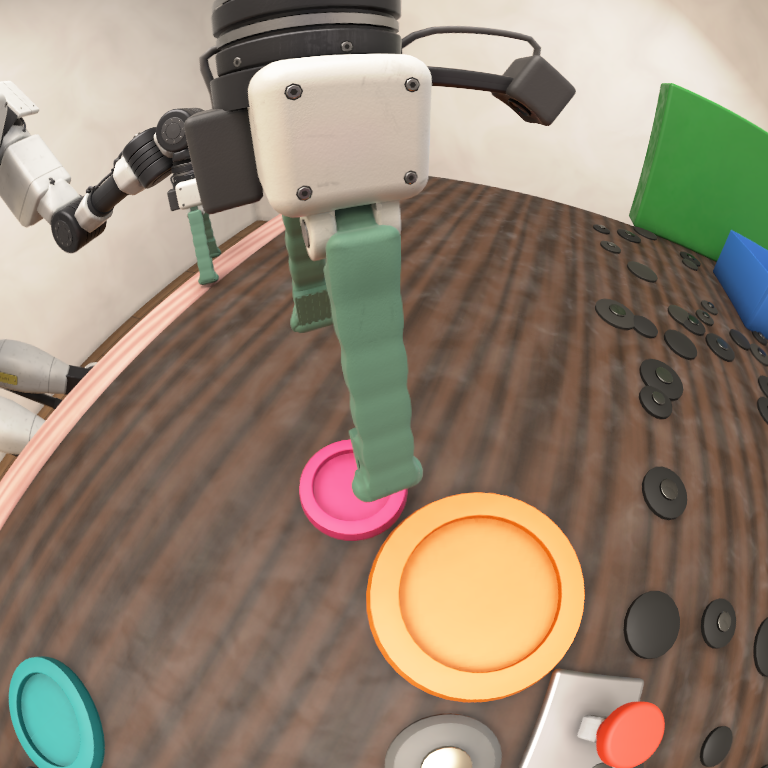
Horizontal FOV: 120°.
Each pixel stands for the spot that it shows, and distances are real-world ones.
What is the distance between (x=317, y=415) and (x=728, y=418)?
551 millimetres

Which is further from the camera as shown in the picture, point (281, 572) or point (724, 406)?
point (724, 406)

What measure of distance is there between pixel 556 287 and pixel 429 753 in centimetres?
60.9

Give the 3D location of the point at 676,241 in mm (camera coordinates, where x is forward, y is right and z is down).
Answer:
(720, 799, -389)

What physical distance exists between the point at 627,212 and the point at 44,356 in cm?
251.1

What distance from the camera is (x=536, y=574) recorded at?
25.0cm

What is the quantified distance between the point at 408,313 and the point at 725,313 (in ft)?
2.257

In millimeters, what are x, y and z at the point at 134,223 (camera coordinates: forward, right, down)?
(1593, -1412, -908)

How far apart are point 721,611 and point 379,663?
325 mm

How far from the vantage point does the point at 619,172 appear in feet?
4.614

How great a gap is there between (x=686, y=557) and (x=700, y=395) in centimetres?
25.2

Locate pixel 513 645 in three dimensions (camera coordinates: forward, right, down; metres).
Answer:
(0.213, 0.097, 0.196)

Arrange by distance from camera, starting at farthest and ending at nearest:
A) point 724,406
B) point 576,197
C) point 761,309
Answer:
point 576,197, point 761,309, point 724,406

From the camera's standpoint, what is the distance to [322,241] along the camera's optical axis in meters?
0.099

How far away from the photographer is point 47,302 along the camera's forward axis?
4.048ft

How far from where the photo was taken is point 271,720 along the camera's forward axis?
17.9cm

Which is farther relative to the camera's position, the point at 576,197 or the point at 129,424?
the point at 576,197

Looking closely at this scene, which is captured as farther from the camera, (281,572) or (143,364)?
(143,364)

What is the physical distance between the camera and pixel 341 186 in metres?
0.086

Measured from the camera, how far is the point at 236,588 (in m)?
0.251

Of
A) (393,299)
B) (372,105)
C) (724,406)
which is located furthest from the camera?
(724,406)

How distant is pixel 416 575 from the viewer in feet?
0.842

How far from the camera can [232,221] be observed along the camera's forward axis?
234.4cm
